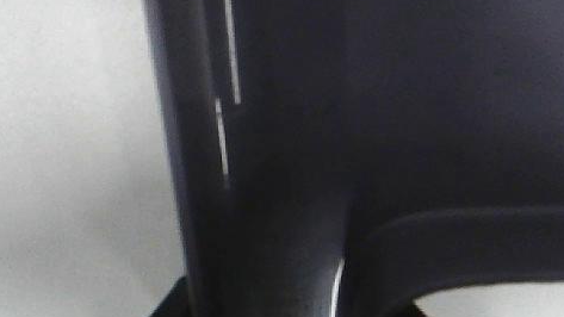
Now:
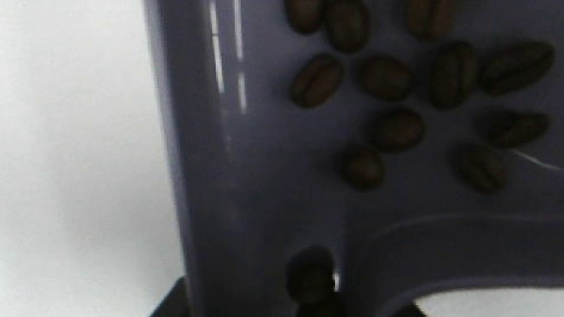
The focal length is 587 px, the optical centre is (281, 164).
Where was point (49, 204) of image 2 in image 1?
[115, 81]
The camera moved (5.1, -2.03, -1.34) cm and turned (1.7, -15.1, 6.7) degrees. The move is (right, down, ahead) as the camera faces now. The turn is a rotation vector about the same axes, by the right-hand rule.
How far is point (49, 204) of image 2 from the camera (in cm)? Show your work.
Match in image 1: (115, 81)
Lens distortion: small
Corrected for the turn = (115, 81) rotated by (-1.7, 15.1, -6.7) degrees = (267, 112)
Disparity in x = 267 - 49 = 218 px
Pixels from centre = 267 - 281 = -14 px
Depth = (focal length · move right - pixels from centre · move ahead) / disparity = (587 · 5.1 - (-14) · (-1.34)) / 218 = (2993.7 - 18.76) / 218 = 2974.94 / 218 = 13.6 cm
